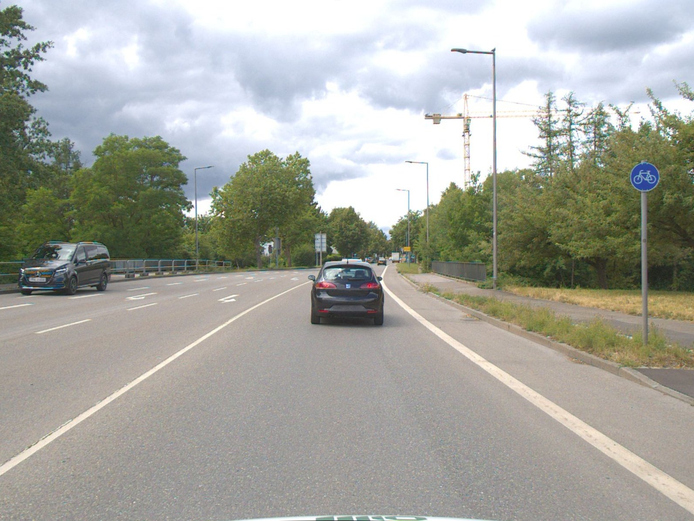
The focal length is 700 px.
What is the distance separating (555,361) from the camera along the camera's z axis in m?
10.5

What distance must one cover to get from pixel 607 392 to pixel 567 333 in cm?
465

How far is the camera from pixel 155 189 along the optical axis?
5510 centimetres

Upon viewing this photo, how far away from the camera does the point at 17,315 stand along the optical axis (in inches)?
642

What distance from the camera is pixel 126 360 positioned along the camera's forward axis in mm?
9988

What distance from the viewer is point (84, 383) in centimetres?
815

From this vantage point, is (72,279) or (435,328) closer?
(435,328)

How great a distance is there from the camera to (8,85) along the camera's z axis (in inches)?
1143

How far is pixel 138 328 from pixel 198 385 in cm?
671

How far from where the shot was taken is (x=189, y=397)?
295 inches

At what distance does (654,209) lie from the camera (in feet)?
78.4

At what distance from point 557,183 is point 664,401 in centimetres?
2460

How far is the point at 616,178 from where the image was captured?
81.8ft

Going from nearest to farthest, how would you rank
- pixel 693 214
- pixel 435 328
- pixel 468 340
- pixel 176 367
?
pixel 176 367 < pixel 468 340 < pixel 435 328 < pixel 693 214

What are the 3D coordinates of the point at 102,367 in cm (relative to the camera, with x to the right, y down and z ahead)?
(-327, 136, 933)

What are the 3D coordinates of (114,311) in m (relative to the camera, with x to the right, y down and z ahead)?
(-6.04, 1.26, 18.06)

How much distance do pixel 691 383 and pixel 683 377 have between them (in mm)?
247

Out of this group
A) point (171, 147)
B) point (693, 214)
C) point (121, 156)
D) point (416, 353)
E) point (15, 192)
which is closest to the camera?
point (416, 353)

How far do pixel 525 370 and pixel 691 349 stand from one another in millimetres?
2741

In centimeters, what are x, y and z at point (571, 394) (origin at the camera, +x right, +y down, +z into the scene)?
(254, 145, 802)

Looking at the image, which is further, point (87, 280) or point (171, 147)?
point (171, 147)

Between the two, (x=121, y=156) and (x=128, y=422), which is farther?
(x=121, y=156)

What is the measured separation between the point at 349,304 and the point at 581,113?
2146 inches
